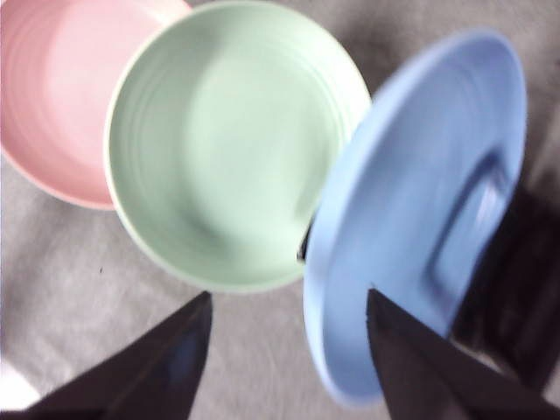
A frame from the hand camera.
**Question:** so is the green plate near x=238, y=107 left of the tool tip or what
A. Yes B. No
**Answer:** A

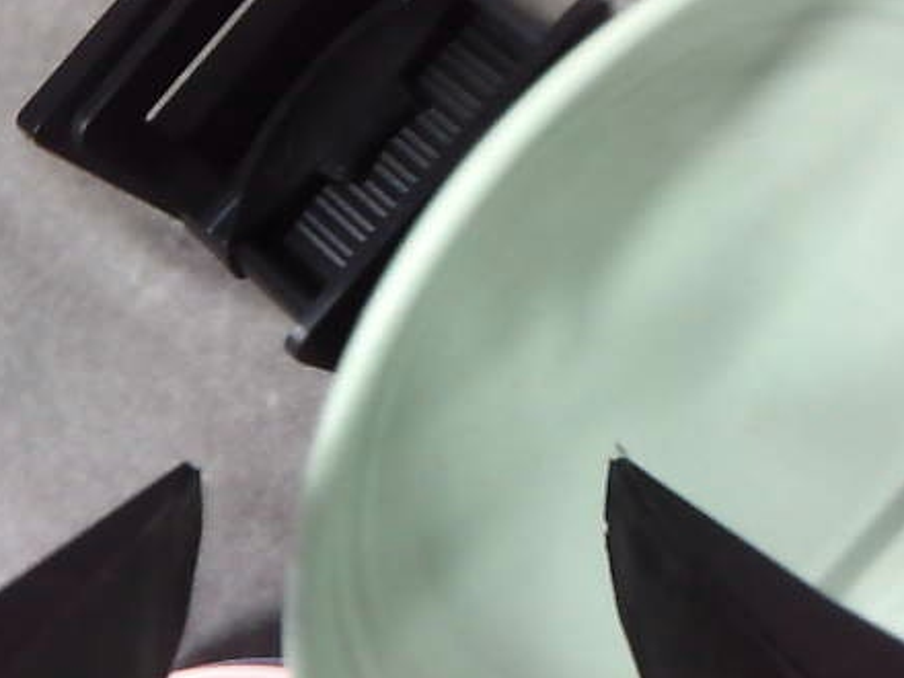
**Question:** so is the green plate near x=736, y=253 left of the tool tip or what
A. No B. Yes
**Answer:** A

